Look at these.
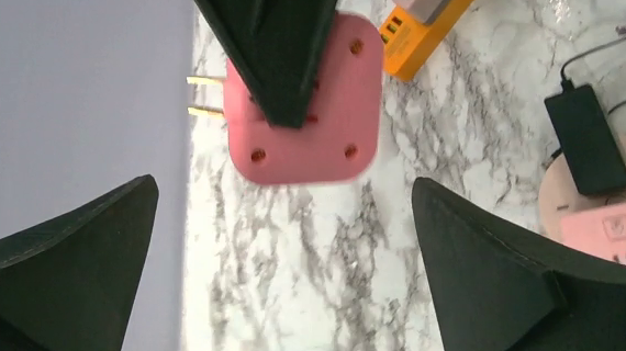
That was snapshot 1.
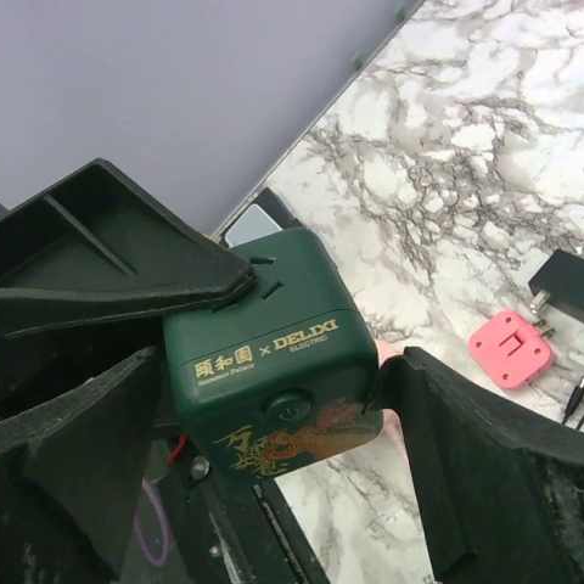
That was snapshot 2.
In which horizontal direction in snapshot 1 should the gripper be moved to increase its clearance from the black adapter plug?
left
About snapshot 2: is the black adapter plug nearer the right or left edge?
right
